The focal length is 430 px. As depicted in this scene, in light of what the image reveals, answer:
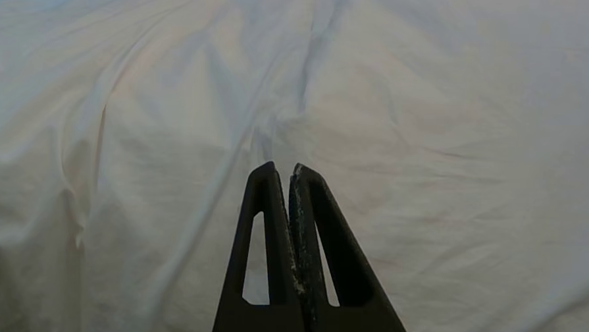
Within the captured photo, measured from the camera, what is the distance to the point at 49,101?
0.38 meters

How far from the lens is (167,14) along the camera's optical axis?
0.51 metres

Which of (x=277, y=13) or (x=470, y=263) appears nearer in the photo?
(x=470, y=263)

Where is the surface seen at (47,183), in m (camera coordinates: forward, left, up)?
(0.344, 0.210, -0.014)

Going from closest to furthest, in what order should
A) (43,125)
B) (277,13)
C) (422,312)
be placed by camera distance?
(422,312), (43,125), (277,13)

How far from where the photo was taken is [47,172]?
0.35 m

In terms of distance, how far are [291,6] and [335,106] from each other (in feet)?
0.86

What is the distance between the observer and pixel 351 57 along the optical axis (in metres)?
0.33

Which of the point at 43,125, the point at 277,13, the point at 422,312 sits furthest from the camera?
the point at 277,13

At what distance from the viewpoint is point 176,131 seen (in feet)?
1.18

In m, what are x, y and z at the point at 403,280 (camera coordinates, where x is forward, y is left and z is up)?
(0.278, -0.070, -0.074)

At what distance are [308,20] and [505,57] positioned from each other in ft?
0.69

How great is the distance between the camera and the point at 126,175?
34.7 cm

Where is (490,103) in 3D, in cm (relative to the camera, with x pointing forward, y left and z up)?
(31.7, -13.8, 4.4)

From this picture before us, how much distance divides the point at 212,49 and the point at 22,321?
32.3cm

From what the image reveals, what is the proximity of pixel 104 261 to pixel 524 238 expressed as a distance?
321 millimetres

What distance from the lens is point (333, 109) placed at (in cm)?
30.6

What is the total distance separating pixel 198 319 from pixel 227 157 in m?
0.14

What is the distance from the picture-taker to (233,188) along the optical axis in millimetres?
338

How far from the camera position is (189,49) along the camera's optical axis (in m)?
0.44

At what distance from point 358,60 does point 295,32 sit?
0.14 metres

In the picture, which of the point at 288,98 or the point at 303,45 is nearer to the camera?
the point at 288,98
